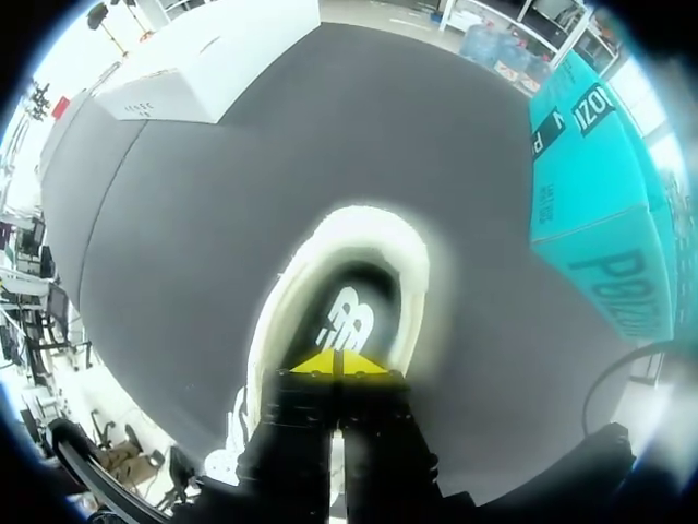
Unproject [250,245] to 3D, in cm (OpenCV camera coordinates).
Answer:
(-8.2, -1.8, 19.6)

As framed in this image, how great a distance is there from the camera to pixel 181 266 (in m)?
0.196

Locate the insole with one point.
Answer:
(346, 317)

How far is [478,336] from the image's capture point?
18.0cm

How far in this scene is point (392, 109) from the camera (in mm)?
209

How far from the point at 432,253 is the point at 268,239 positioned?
14.4cm

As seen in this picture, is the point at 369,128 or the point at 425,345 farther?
the point at 369,128

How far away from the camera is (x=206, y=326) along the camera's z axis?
188 mm

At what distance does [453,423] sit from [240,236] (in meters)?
0.276

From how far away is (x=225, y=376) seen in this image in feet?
0.599

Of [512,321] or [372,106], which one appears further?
[372,106]

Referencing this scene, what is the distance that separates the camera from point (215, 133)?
21.3 centimetres

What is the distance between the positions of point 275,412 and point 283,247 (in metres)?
0.147

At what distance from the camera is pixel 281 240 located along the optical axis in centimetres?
19.5

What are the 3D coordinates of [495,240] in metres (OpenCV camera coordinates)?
(0.151, -0.023, 0.190)

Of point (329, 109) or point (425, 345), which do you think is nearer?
point (425, 345)

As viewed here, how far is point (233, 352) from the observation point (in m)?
0.185

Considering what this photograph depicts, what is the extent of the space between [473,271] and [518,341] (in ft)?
0.315
